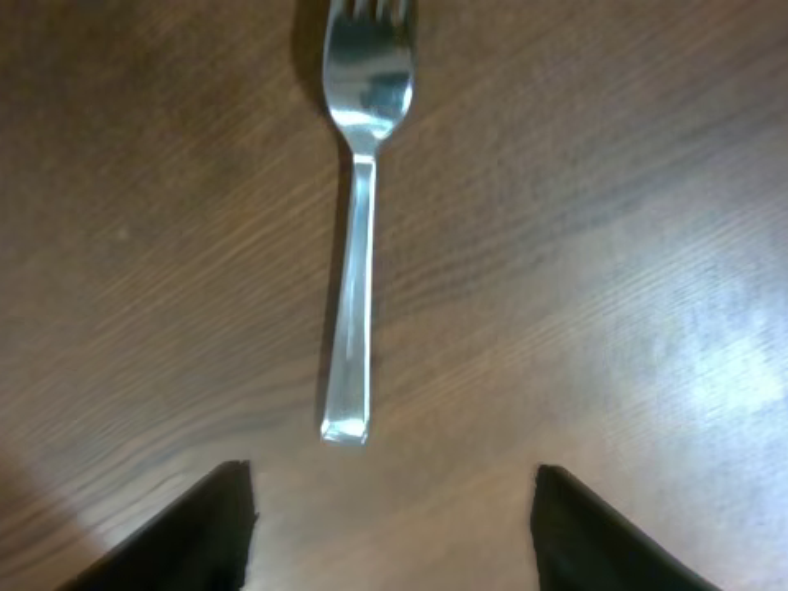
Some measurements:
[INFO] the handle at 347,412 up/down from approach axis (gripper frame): down: 6.3 centimetres
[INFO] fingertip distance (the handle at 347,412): 12.4 centimetres
